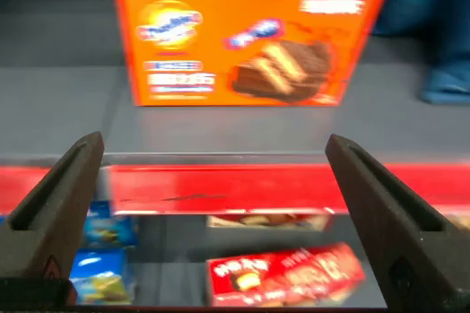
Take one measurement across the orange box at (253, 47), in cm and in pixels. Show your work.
Physical size ≈ 18.1 cm
Edge pixels: (126, 47), (361, 47)
Size in the image = 361 − 126 = 235 px
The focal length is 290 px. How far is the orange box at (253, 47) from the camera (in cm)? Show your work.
Distance = focal length × physical size ÷ size in the image = 290 × 18.1 ÷ 235 = 22.3 cm
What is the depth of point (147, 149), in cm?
22.7
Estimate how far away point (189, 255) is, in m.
0.597
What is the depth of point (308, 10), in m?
0.205
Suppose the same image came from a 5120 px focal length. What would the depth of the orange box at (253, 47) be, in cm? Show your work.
Distance = focal length × physical size ÷ size in the image = 5120 × 18.1 ÷ 235 = 394.3 cm
